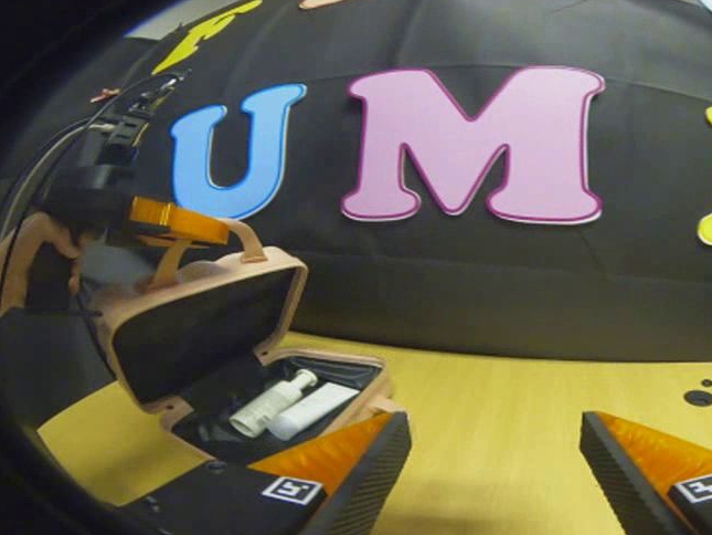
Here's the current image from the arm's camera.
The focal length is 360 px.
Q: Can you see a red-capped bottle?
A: no
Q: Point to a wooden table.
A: (503, 504)
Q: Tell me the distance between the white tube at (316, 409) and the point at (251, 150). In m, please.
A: 0.50 metres
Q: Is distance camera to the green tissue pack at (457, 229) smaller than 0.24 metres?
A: not in this picture
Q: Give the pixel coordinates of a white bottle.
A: (268, 404)
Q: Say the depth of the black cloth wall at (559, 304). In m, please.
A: 0.45 metres
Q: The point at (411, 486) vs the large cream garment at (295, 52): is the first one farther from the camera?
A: not in the image
